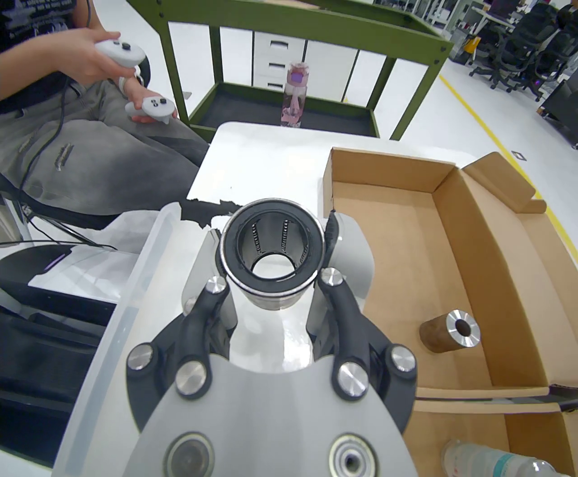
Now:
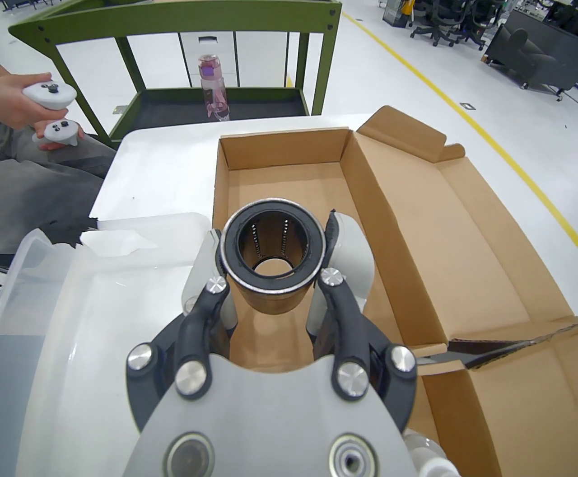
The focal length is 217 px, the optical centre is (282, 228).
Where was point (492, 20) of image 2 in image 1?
[553, 73]
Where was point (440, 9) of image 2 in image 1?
[504, 54]
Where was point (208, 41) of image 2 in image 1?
[279, 46]
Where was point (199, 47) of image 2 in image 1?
[270, 50]
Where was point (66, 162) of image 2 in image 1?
[156, 137]
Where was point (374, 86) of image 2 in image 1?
[428, 118]
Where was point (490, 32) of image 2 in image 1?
[549, 85]
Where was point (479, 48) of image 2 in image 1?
[536, 99]
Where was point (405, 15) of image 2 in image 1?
[467, 52]
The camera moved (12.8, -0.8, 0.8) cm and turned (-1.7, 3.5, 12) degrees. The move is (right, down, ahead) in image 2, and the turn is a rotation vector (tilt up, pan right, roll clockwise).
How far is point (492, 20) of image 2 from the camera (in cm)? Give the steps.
Match in image 1: (553, 73)
Lens distortion: too large to triangulate
Depth by eye ≈ 266.1 cm
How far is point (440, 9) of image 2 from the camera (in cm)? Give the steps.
Match in image 1: (504, 54)
Lens distortion: too large to triangulate
Depth by eye ≈ 256.0 cm
